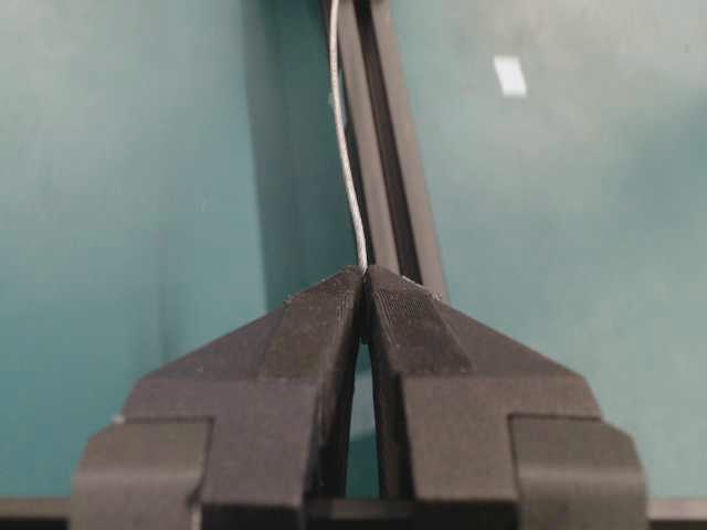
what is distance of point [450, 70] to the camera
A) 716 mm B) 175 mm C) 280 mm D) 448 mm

C) 280 mm

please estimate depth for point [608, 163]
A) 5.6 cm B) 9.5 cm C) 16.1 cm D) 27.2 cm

D) 27.2 cm

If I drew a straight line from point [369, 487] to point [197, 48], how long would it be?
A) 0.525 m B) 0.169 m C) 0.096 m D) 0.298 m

B) 0.169 m

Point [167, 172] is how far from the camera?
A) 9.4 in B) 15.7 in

A) 9.4 in

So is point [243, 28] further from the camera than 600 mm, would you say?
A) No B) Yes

A) No

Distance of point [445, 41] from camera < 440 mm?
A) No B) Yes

B) Yes

